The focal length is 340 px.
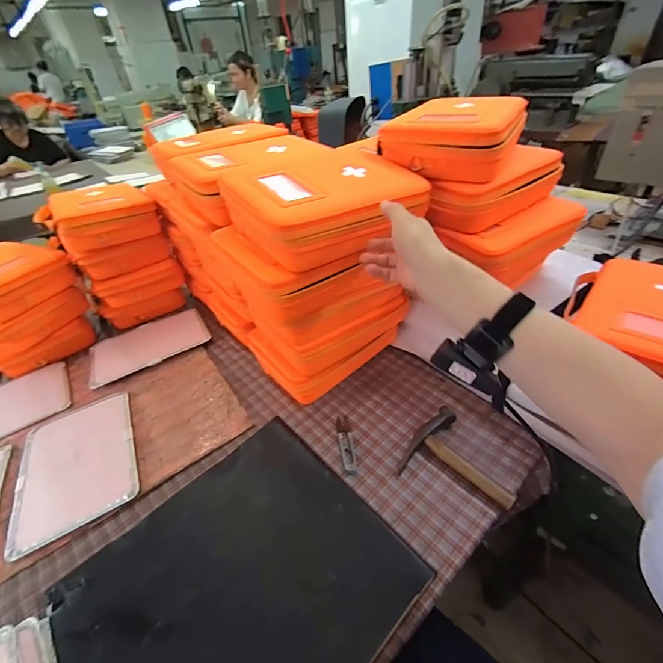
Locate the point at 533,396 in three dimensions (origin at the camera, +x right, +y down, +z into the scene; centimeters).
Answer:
(18.3, 5.9, 30.6)

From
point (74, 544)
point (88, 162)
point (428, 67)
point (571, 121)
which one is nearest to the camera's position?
point (74, 544)

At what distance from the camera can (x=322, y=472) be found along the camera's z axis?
1.609ft

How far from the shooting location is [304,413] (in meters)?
0.593

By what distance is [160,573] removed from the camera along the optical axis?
1.348 ft

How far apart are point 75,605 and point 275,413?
1.099 ft

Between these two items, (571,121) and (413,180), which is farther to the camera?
(571,121)

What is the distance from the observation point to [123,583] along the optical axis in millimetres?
405

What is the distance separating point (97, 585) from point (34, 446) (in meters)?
0.293

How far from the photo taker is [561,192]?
126.3 centimetres

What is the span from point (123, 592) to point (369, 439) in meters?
0.365

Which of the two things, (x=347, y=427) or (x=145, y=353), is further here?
(x=145, y=353)

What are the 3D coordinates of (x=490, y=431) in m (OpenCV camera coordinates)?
(0.255, 0.160, 0.541)

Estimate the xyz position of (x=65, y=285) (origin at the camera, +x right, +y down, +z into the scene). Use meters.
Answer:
(-0.559, -0.097, 0.707)

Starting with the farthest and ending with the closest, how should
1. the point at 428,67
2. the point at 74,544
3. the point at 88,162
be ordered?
the point at 88,162, the point at 428,67, the point at 74,544

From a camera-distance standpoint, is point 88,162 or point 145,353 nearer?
point 145,353

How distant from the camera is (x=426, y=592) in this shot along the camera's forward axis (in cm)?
38.5

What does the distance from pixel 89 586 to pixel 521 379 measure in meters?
0.547

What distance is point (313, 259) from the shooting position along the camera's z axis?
16.79 inches

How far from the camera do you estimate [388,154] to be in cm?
53.5

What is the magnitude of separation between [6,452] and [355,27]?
2586mm

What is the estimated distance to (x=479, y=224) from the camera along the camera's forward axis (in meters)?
0.519

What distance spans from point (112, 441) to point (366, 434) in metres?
0.422
